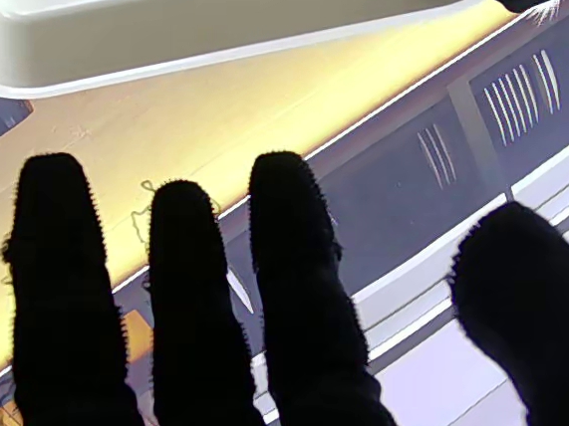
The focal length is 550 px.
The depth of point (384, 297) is 70 cm.
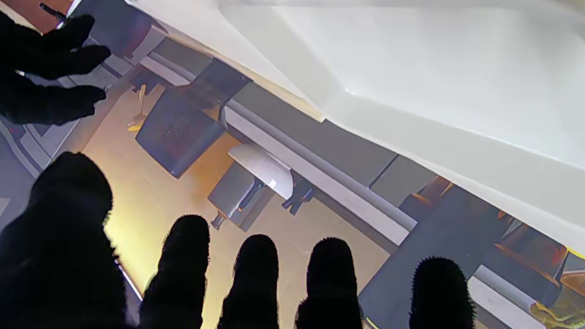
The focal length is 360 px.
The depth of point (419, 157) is 36 cm.
